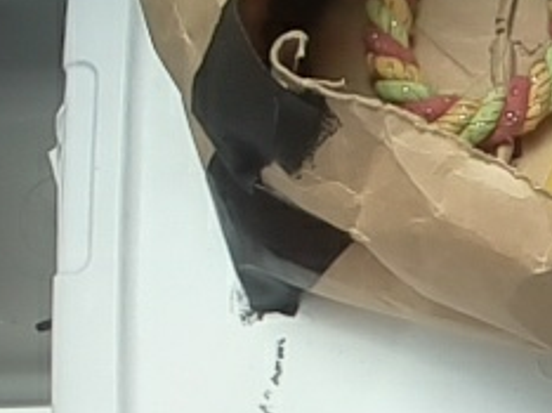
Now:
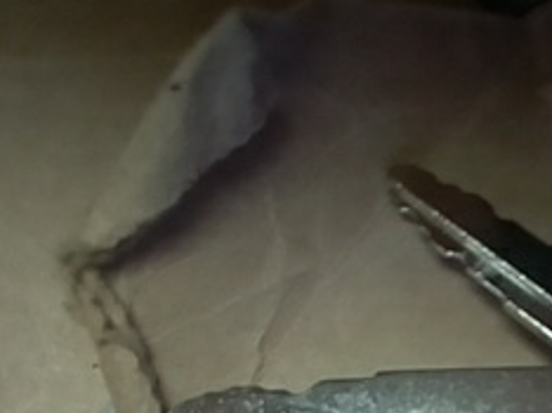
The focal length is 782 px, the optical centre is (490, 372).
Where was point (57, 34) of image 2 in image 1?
out of view
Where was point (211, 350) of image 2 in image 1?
out of view
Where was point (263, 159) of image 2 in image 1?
out of view
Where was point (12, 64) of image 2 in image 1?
out of view
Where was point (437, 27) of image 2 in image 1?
out of view
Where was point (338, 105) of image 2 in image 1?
out of view
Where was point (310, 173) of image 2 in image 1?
out of view
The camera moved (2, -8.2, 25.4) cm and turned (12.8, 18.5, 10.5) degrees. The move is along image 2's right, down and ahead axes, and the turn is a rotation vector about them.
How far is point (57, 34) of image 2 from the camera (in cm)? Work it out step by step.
In image 1: out of view, so can't triangulate
Depth ≈ 8.2 cm
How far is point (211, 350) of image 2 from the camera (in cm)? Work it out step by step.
In image 1: out of view, so can't triangulate
Depth ≈ 7.6 cm
